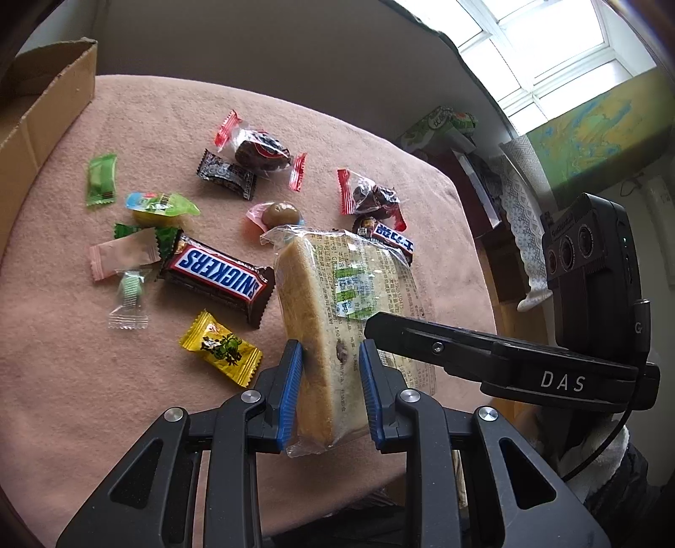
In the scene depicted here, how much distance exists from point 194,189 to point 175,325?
0.324 feet

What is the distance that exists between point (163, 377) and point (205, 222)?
0.106 m

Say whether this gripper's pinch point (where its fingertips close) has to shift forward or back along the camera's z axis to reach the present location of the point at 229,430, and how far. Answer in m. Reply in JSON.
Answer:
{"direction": "back", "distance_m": 0.070}

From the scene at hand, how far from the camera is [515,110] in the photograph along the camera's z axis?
1311mm

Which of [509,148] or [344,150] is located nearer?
[344,150]

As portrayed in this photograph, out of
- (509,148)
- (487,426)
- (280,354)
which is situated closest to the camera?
(487,426)

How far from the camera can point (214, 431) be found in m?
0.060

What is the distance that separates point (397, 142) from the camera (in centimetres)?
87.3

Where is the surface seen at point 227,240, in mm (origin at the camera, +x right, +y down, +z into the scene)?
(-73, -28, 169)

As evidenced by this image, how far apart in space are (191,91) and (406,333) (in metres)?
0.281

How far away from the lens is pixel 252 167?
186 mm

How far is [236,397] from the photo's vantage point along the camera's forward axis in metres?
0.076

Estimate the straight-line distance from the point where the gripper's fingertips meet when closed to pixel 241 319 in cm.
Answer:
6.5

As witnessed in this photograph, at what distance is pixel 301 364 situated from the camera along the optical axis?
11.3 cm

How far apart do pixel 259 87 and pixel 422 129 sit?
57.2 cm

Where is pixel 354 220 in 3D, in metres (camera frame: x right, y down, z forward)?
(0.021, -0.058, 0.246)

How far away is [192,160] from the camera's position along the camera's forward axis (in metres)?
0.167

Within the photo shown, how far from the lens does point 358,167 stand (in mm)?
279

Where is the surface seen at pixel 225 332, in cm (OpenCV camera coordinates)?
(-6.4, 3.1, 14.4)

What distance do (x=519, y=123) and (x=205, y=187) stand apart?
2334 millimetres

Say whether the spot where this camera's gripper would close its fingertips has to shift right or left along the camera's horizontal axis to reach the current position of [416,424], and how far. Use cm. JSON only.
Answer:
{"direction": "right", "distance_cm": 2.5}

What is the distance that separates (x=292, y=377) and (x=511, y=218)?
4.120ft

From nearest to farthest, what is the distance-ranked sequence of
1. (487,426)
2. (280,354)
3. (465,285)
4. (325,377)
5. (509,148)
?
(487,426) → (325,377) → (280,354) → (465,285) → (509,148)

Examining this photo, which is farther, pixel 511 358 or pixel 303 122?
pixel 303 122

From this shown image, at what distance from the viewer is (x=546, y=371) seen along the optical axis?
0.061 metres

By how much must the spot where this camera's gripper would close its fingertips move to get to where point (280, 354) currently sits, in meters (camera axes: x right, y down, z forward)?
(-0.034, 0.015, 0.035)

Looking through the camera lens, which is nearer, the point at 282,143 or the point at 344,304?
the point at 344,304
